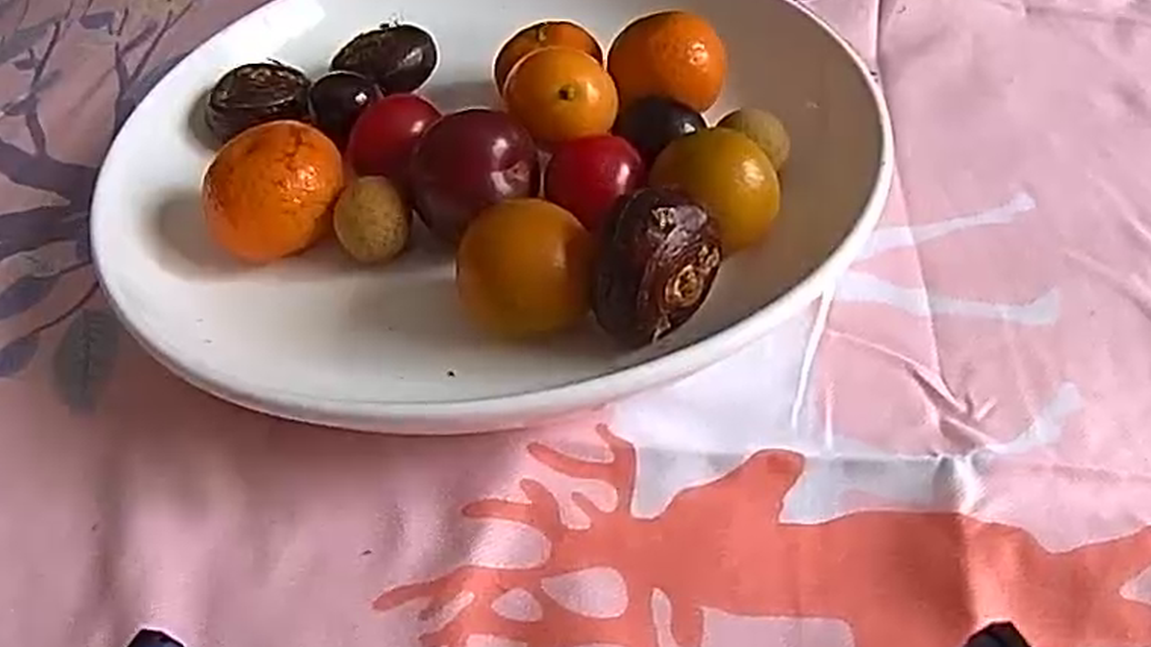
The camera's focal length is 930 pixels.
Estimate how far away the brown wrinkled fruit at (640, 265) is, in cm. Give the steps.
Real span ≈ 3.0 cm
Edge pixels: (597, 257), (713, 280)
Apparent span = √((713 − 597)² + (280 − 257)²) = 118 px
Depth = focal length × real span ÷ apparent span = 930 × 3.0 ÷ 118 = 23.6 cm
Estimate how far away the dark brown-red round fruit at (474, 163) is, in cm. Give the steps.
Real span ≈ 3.9 cm
Edge pixels: (413, 202), (527, 130)
Apparent span = √((527 − 413)² + (202 − 130)²) = 135 px
Depth = focal length × real span ÷ apparent span = 930 × 3.9 ÷ 135 = 26.9 cm
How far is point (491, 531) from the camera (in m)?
0.22
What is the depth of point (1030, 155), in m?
0.30
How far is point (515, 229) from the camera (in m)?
0.24
